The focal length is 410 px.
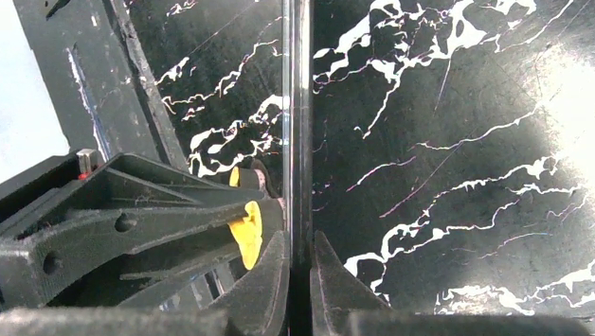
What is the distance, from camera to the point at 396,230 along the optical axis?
0.274 meters

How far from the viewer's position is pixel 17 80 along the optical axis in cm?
48.6

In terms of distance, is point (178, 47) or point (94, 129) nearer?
point (178, 47)

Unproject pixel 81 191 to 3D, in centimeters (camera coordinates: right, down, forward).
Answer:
(-9.1, 1.0, 17.4)

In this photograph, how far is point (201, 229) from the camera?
7.63 inches

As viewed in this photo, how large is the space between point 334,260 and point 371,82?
189 mm

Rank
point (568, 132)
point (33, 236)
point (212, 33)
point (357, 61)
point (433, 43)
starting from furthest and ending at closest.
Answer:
point (212, 33) → point (357, 61) → point (433, 43) → point (568, 132) → point (33, 236)

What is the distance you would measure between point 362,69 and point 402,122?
45mm

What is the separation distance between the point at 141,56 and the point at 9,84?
23.1 cm

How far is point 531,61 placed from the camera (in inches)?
9.00

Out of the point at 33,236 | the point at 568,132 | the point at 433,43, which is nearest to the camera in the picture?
the point at 33,236

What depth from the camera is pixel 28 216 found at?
0.482 feet

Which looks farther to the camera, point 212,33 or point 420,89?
point 212,33

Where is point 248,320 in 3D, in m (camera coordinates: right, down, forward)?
(-0.009, 0.027, 0.072)

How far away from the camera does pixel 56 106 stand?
1.484 ft

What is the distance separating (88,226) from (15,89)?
0.438m

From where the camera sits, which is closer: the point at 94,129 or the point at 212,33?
the point at 212,33

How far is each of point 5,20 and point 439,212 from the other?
1.729 ft

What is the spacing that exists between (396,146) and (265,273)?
0.189 m

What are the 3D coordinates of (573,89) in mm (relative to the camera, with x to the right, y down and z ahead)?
(150, -43, 219)

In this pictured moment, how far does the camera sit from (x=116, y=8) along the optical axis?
0.393m

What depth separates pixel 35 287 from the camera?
0.432 feet

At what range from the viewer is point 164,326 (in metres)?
0.033
